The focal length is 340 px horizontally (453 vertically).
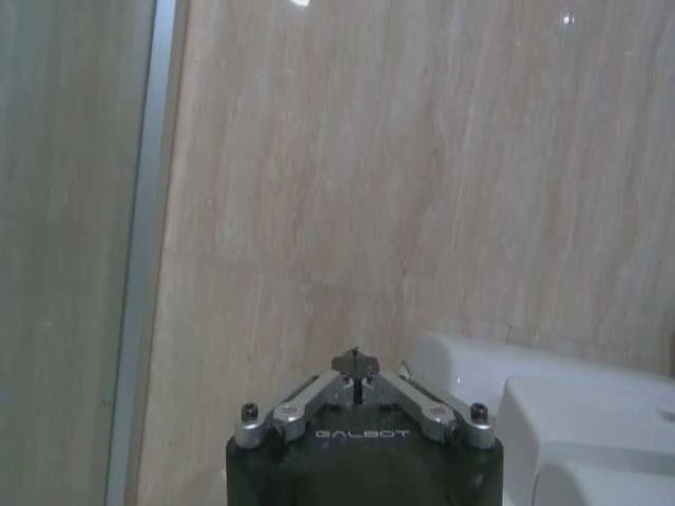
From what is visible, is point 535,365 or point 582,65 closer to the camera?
point 535,365

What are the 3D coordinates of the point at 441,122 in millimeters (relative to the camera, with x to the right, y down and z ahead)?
(152, -155, 521)

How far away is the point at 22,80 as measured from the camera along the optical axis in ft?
1.305

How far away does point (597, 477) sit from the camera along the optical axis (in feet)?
0.810

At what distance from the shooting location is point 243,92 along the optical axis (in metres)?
0.459

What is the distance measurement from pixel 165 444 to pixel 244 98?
387 mm

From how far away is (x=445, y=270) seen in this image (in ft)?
1.810

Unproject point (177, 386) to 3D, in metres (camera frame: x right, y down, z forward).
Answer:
(-0.234, 0.137, 0.489)

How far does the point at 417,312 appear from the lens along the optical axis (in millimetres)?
550

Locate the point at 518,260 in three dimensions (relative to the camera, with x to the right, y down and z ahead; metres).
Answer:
(0.299, 0.003, 0.578)

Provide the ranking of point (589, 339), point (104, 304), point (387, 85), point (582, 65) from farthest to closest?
point (589, 339) > point (582, 65) > point (387, 85) > point (104, 304)

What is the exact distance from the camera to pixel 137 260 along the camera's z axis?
438mm

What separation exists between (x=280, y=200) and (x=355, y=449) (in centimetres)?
38.8

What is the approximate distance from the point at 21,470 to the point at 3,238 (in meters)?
0.238

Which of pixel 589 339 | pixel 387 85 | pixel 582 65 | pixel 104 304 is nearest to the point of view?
pixel 104 304

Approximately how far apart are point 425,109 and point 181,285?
1.311ft

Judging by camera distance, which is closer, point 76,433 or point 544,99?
point 76,433

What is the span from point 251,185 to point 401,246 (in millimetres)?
232

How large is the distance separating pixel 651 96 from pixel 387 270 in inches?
20.66

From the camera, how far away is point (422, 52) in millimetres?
503

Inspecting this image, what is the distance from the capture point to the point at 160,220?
45.3 centimetres

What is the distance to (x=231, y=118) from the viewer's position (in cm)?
46.0

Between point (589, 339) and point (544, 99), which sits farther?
point (589, 339)
